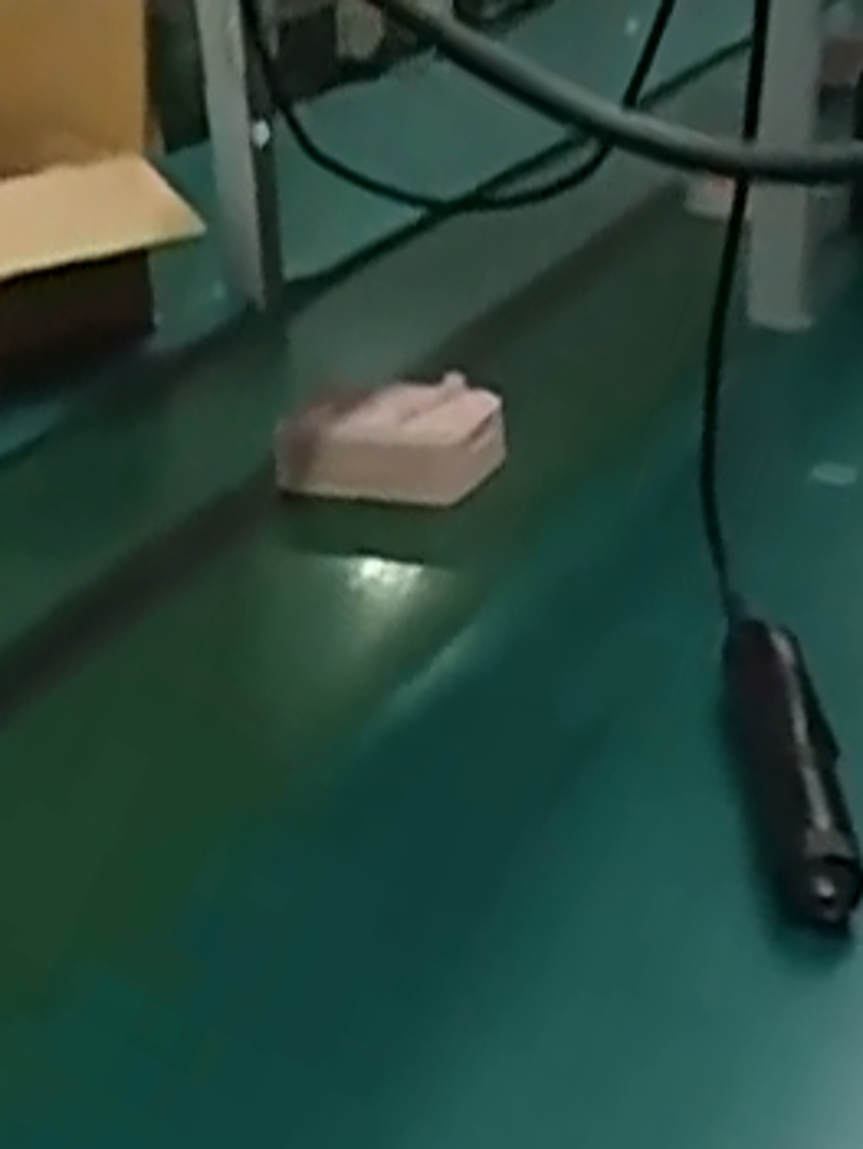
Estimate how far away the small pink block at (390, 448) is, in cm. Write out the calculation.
Endpoints: (274, 440), (506, 440)
True size ≈ 14.7 cm
Size in the image = 506 - 274 = 232 px
Focal length ≈ 1930 px
Depth = focal length · true size / size in the image = 1930 · 14.7 / 232 = 122.3 cm
